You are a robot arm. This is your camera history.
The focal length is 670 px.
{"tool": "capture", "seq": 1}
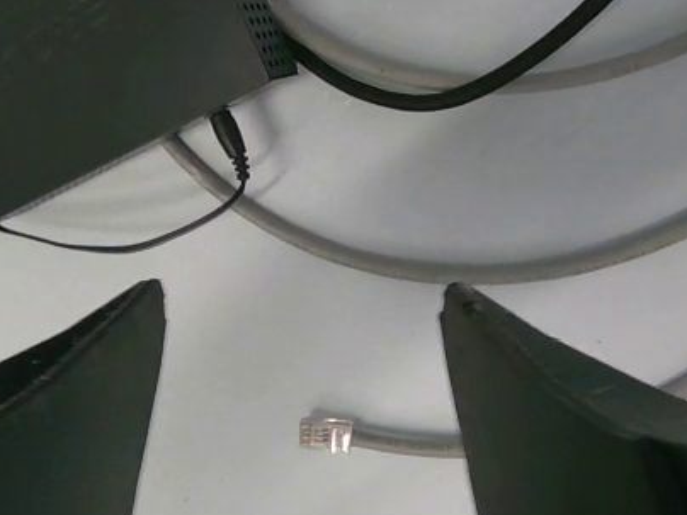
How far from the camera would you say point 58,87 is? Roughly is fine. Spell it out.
Two hundred thirty-nine millimetres
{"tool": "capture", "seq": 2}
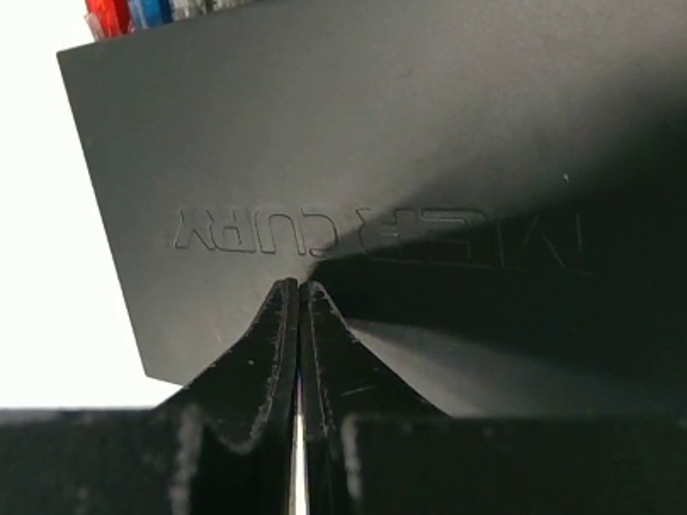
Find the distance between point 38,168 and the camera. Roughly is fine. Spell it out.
Two hundred thirty millimetres
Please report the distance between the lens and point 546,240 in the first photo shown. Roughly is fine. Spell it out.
Two hundred forty millimetres
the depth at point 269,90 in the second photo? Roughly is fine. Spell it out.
One hundred thirty-six millimetres
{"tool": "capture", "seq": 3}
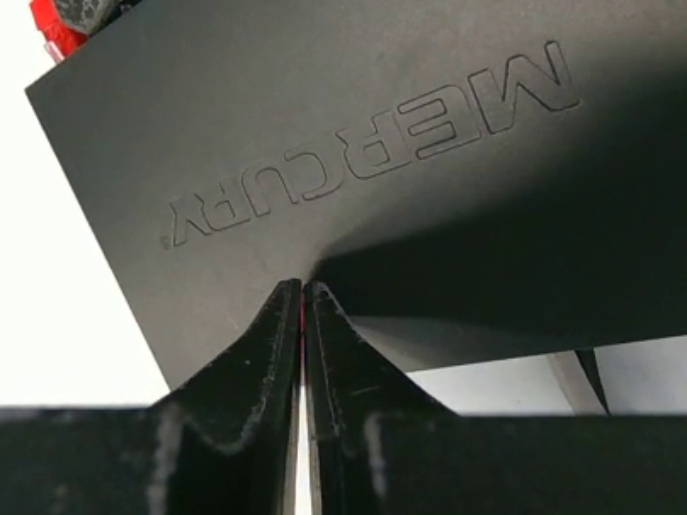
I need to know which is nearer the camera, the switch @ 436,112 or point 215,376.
Point 215,376
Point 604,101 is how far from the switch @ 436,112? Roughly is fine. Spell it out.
Twenty-nine millimetres
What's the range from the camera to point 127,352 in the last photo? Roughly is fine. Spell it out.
Two hundred forty-one millimetres
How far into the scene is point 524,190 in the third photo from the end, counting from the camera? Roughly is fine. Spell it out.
Two hundred thirty-seven millimetres
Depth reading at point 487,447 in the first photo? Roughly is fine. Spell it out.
One hundred eighteen millimetres
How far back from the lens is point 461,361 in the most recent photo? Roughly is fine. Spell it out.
One hundred forty millimetres
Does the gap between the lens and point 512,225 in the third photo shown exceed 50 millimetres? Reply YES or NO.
YES
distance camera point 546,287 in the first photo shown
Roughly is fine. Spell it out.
Two hundred forty-five millimetres
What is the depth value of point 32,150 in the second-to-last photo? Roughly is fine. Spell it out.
Two hundred twenty-eight millimetres
